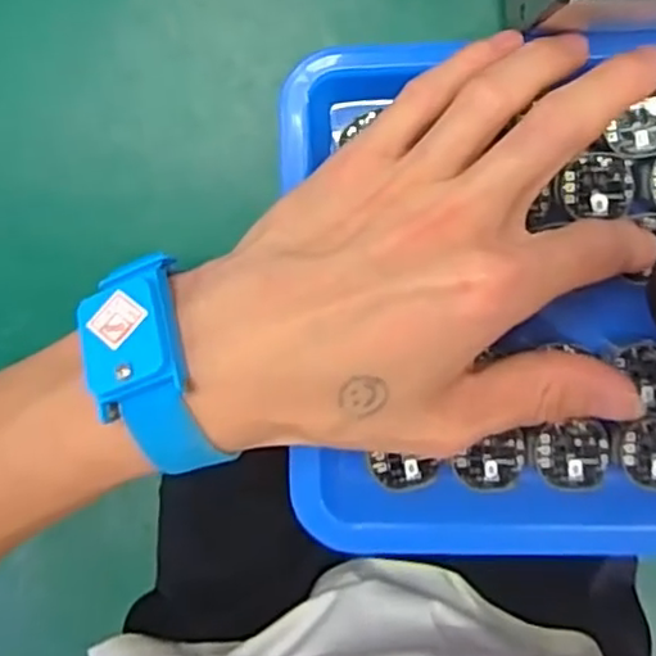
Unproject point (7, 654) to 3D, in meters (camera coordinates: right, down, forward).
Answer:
(-0.440, 0.427, 1.140)

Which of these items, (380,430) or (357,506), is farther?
(357,506)

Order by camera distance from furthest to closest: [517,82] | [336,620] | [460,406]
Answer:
1. [336,620]
2. [460,406]
3. [517,82]

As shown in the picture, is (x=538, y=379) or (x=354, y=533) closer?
(x=538, y=379)

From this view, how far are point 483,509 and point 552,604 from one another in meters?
0.218

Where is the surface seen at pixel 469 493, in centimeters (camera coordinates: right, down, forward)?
(4.9, 5.4, 28.4)

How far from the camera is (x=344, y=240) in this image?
223mm

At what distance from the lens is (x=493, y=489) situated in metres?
0.284

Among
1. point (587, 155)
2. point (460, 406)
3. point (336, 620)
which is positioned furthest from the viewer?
point (336, 620)

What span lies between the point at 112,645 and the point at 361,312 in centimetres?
36.5

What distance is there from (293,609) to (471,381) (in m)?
0.271

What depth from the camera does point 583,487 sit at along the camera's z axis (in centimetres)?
28.4

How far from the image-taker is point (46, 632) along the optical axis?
1180 millimetres

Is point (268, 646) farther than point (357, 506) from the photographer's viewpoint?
Yes

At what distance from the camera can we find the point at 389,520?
28.1 centimetres

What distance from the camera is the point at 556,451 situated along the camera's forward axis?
0.283 m

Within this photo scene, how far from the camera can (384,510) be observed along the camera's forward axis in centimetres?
28.0

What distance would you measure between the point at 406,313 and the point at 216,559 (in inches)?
11.48

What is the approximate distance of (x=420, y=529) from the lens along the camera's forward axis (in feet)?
0.931

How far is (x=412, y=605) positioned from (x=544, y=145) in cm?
30.4

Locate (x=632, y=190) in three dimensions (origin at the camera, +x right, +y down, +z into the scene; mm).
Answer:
(108, -50, 265)

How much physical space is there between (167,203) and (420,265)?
0.458ft

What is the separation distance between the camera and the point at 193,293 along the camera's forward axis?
0.230 metres
